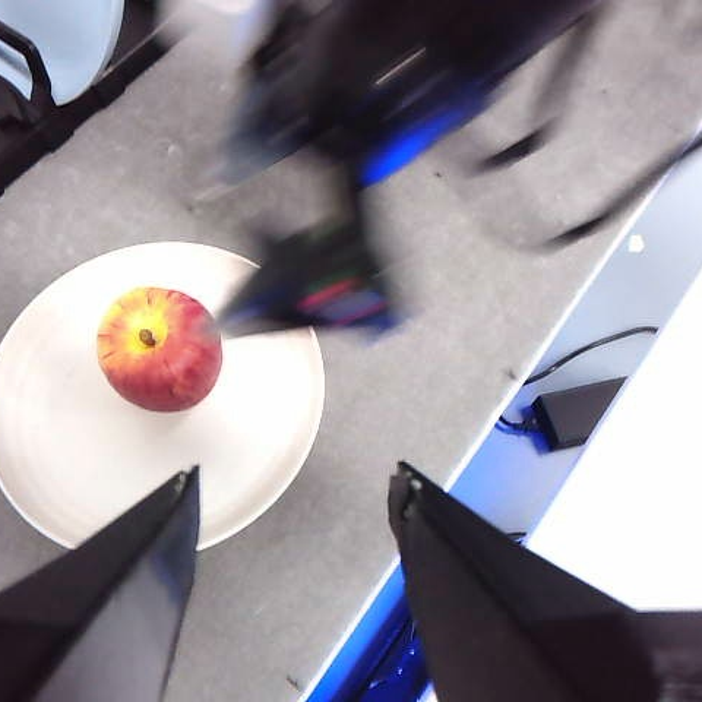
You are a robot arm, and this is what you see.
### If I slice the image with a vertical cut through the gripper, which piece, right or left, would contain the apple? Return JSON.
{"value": "left"}

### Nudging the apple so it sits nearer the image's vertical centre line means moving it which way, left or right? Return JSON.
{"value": "right"}

